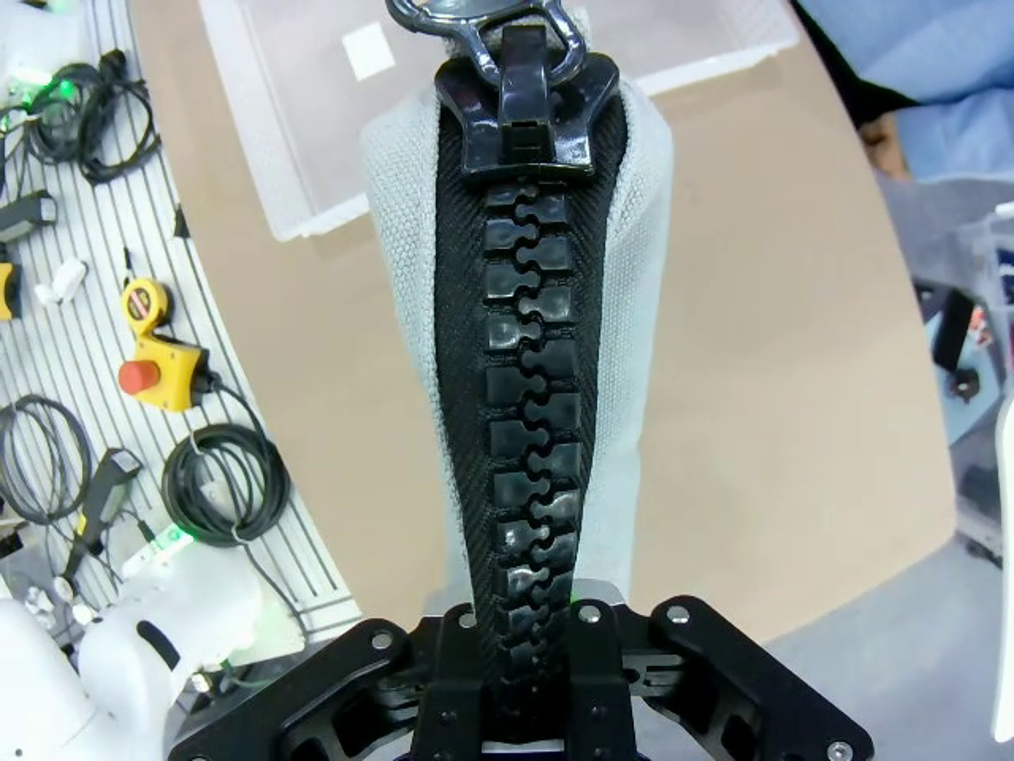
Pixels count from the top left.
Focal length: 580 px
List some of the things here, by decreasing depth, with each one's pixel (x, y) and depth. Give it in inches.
- coiled black cable: [65, 439], 25.4 in
- coiled black cable: [232, 447], 24.4 in
- coiled black cable: [67, 119], 22.1 in
- clear plastic tray: [303, 80], 17.2 in

